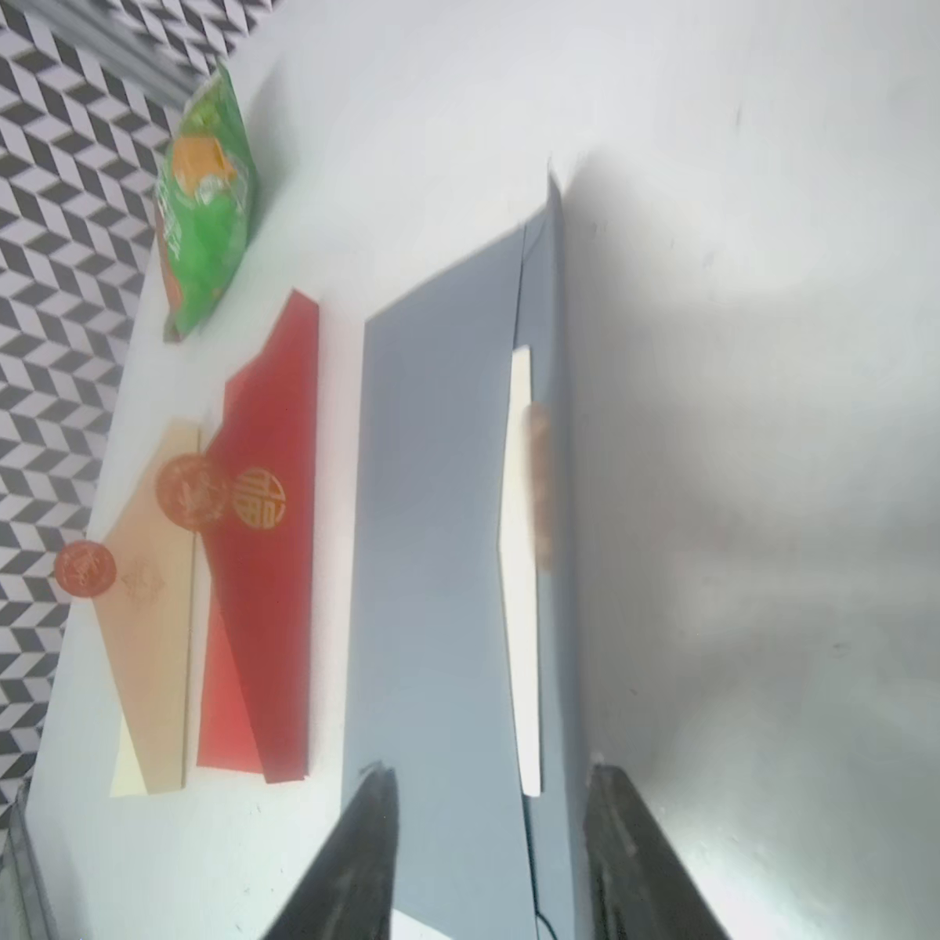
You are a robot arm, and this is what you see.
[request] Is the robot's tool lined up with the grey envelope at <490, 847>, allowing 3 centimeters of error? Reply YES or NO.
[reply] NO
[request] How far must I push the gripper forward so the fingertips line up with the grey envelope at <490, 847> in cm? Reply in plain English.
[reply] 3.1 centimeters ahead.
